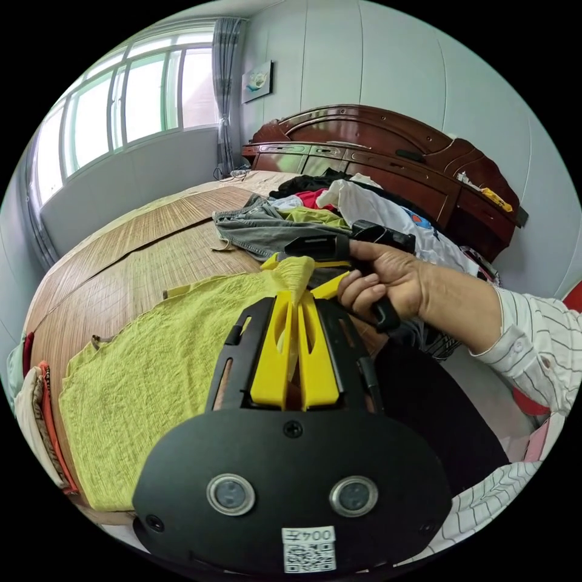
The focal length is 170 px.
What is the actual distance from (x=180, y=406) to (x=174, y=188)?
2.559m

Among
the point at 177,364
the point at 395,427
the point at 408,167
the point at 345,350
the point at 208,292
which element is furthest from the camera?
the point at 408,167

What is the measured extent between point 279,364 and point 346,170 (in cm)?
127.6

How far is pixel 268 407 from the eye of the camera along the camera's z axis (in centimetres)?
6.0

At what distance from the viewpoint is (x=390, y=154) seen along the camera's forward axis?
2.319ft

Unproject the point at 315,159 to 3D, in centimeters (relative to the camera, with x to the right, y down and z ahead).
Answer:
(17.2, -106.0, 106.7)

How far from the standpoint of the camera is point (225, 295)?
1.211ft

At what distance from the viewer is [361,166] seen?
0.856m

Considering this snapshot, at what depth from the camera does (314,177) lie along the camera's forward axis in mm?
789

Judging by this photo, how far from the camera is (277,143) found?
1271 millimetres

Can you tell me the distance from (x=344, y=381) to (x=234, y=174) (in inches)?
85.18

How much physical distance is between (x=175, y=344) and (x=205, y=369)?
8.9 centimetres

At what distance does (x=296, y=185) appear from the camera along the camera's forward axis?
0.767 meters

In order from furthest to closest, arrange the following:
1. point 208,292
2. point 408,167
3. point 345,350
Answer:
1. point 408,167
2. point 208,292
3. point 345,350

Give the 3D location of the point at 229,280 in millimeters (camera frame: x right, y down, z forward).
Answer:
(-157, -38, 404)

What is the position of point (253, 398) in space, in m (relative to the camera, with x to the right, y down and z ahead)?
(-0.016, 0.041, 0.061)

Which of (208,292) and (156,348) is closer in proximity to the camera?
(156,348)

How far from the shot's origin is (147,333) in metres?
0.283

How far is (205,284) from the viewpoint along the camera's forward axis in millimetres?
392

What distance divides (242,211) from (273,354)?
670 mm

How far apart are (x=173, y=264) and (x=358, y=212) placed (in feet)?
2.006

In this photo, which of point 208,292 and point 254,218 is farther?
point 254,218

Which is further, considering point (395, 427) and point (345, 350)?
point (345, 350)
